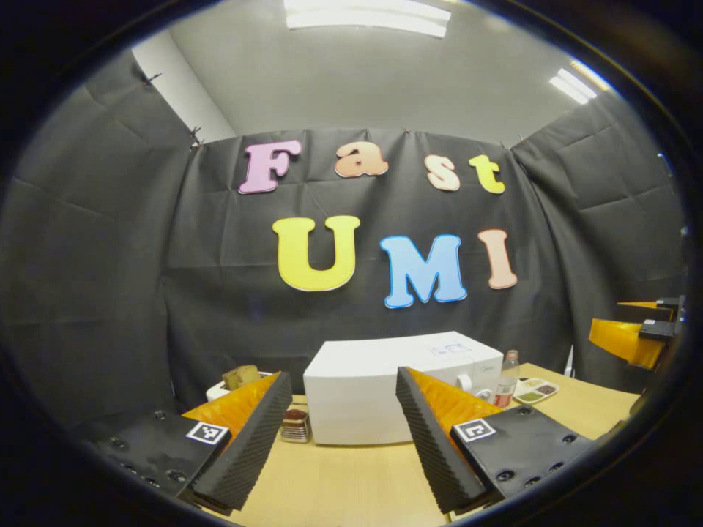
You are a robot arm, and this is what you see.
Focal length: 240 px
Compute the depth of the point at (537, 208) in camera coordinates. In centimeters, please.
It's 104.3 centimeters away.
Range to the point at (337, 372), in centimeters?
Approximately 43.0 centimeters.
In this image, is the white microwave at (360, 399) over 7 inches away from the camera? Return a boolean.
true
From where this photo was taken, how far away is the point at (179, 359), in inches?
Depth: 26.6 inches.
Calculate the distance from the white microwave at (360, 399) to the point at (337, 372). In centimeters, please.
About 8.6 centimeters, straight-line.
